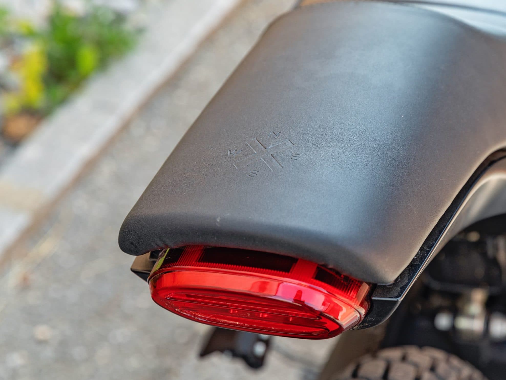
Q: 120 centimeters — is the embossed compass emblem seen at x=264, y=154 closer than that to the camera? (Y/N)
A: Y
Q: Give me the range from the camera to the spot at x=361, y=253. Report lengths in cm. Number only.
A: 61.1
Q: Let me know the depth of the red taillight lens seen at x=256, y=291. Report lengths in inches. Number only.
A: 25.3
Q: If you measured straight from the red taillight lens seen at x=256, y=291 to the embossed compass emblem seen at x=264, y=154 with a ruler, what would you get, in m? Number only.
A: 0.091
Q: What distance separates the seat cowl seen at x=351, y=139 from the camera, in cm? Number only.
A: 66.2
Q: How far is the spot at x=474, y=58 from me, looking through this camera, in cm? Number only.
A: 75.4
